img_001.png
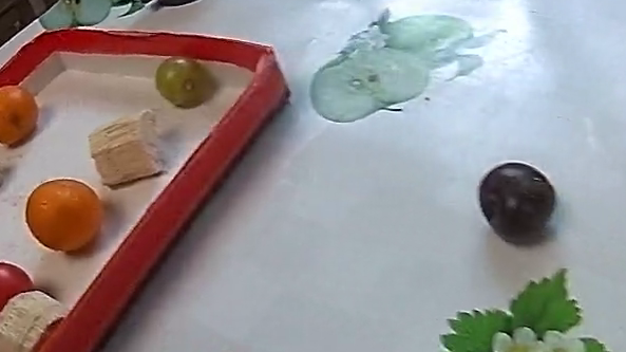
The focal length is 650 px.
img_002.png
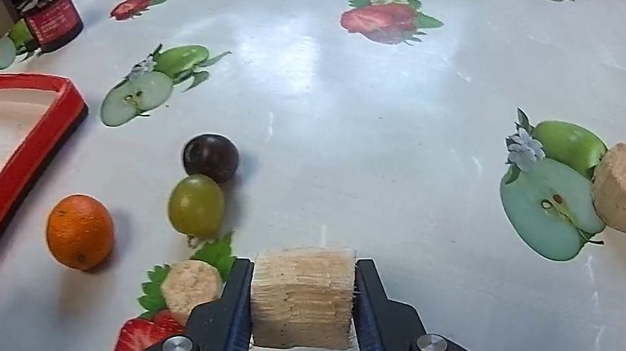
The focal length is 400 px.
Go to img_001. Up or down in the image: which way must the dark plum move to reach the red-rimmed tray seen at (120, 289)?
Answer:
down
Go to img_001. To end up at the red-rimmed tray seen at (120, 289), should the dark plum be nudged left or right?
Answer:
left
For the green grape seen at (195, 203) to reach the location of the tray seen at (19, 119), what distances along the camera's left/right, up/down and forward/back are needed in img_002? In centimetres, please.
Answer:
19 to the left, then 6 up, then 11 forward
